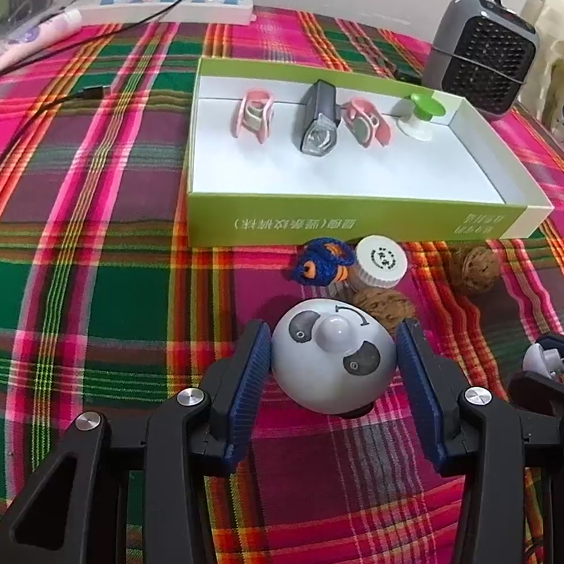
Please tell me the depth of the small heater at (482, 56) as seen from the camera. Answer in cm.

Roughly 30.7 cm.

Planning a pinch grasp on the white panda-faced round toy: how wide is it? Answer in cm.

4.2 cm

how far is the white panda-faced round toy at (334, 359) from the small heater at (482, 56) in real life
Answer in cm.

Around 33.6 cm.

